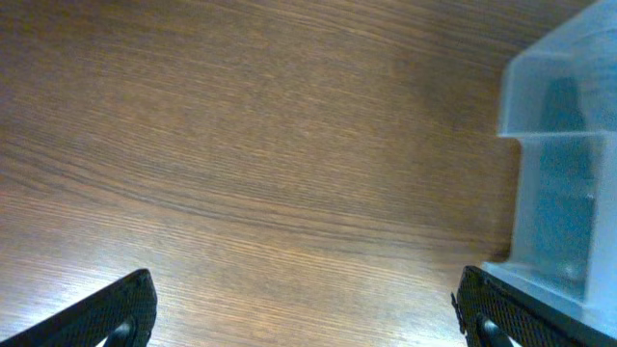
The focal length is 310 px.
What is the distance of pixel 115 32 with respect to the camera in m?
0.246

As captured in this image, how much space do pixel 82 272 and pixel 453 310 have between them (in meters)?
0.304

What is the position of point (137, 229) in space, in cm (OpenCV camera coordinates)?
(-13.8, 4.4, 24.9)

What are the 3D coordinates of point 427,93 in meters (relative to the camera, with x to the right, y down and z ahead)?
(0.095, -0.065, 0.252)

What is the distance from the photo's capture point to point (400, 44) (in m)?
0.251

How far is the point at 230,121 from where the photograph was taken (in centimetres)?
24.9

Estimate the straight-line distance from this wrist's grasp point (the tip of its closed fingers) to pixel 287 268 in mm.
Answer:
164

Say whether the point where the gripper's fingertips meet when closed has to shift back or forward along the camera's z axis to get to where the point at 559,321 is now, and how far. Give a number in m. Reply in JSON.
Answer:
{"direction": "back", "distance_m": 0.033}

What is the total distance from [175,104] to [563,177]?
32.2 cm

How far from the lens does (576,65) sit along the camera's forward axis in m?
0.254

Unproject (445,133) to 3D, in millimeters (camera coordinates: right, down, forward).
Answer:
(111, -33, 253)

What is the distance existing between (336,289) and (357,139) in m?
0.123

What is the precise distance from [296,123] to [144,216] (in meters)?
0.142

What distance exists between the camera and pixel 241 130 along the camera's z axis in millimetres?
250

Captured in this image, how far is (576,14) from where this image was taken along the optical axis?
0.831 feet

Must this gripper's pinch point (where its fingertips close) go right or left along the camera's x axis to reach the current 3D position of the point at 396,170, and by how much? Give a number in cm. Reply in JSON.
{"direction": "right", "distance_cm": 7.1}

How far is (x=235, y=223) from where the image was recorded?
25.1cm

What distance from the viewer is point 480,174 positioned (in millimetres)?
255

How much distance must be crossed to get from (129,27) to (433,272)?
0.314m

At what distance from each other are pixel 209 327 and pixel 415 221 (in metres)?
0.188

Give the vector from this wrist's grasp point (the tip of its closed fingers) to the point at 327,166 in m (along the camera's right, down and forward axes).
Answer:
(0.015, -0.040, 0.157)

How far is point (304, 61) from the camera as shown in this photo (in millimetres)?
250
